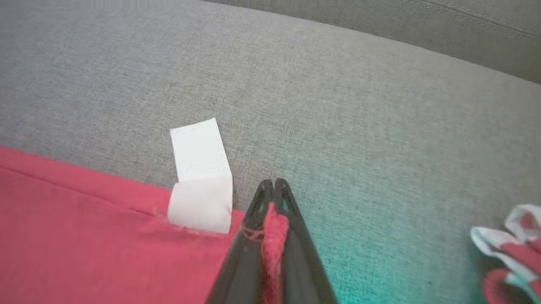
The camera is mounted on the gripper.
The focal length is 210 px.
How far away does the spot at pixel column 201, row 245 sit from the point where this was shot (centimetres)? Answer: The spot at pixel column 201, row 245 sits about 9 centimetres away.
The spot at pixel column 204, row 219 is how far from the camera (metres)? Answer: Looks like 0.09 metres.
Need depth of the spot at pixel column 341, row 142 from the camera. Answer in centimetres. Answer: I'd estimate 12 centimetres.
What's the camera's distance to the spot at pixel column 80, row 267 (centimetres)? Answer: It's 9 centimetres away.
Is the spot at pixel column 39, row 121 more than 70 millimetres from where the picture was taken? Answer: yes
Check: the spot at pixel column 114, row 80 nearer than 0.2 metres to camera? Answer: yes
